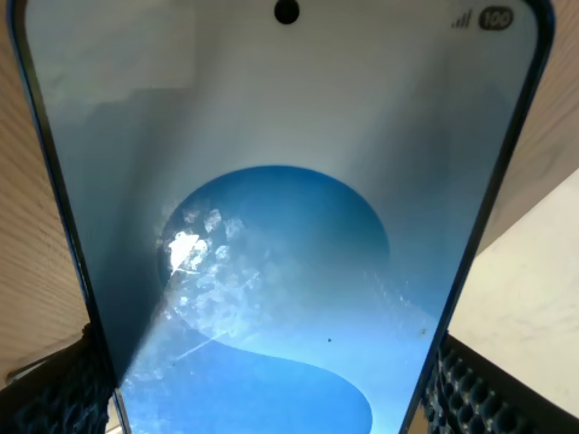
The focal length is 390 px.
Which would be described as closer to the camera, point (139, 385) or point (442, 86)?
point (442, 86)

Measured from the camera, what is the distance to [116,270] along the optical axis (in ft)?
0.248

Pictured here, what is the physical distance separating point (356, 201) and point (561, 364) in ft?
2.393

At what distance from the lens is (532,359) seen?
0.697 m

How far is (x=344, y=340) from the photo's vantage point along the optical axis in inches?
3.47

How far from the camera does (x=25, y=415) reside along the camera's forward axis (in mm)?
59

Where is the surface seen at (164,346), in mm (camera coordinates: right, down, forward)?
(-28, 29, 85)

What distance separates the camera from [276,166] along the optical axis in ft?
0.224

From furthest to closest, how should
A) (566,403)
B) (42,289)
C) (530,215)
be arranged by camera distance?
1. (566,403)
2. (530,215)
3. (42,289)

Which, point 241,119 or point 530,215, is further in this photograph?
point 530,215

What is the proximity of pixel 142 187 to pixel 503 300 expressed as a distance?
0.770 metres

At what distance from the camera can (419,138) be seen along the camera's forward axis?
0.067 metres

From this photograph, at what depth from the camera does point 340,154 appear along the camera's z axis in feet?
0.223

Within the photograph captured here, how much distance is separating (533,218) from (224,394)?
570 mm

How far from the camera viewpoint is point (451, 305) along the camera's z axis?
0.084 meters

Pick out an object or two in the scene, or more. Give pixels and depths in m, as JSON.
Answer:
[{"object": "phone", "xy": [280, 241], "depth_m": 0.075}]

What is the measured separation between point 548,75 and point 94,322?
0.253 meters

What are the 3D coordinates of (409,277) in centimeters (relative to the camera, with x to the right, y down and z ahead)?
(2.4, 1.2, 8.0)
